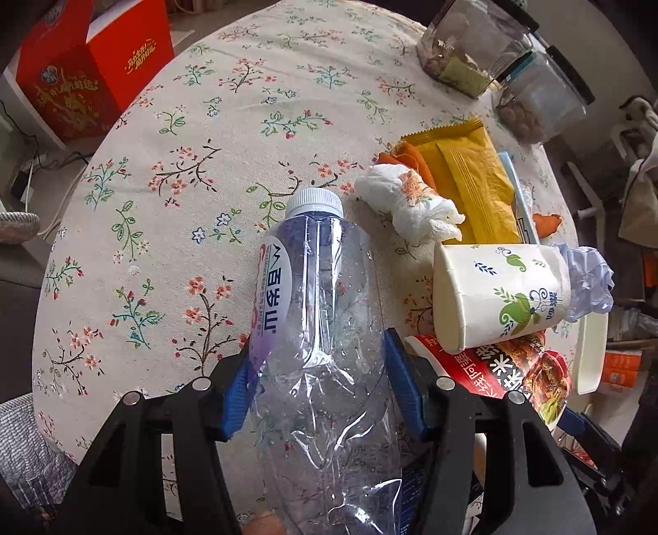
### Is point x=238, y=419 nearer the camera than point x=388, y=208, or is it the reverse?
Point x=238, y=419 is closer to the camera.

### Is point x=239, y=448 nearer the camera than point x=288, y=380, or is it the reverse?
Point x=288, y=380, it seems.

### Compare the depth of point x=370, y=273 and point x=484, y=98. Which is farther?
Point x=484, y=98 is farther.

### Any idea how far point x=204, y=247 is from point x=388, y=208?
11.3 cm or so.

